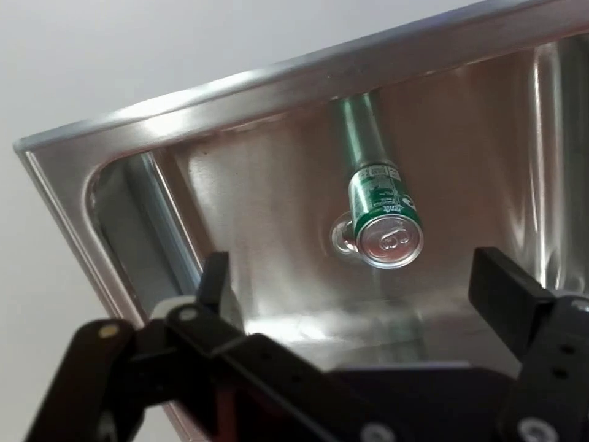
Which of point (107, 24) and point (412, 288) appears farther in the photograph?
point (412, 288)

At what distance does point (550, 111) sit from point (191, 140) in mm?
320

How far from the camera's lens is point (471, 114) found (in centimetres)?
41.2

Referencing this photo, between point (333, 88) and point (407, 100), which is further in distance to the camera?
point (407, 100)

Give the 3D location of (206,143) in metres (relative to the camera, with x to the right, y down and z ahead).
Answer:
(-0.086, -0.075, 0.434)

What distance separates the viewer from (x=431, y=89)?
403 millimetres

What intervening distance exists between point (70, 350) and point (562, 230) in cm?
46.7

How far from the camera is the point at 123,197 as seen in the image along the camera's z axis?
1.303ft

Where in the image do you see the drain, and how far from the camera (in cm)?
(340, 237), 47.5 cm

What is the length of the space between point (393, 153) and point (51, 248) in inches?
12.77

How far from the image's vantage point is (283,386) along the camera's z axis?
0.083 m

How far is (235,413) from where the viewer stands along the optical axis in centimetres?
10.0

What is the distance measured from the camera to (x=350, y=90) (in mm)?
332

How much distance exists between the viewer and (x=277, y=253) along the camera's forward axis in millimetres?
487

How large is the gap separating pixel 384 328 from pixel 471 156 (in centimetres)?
21.2

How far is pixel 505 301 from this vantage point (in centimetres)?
14.2

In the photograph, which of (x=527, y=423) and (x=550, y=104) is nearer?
(x=527, y=423)

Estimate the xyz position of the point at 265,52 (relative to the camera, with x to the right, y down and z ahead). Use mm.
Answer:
(-20, -119, 318)
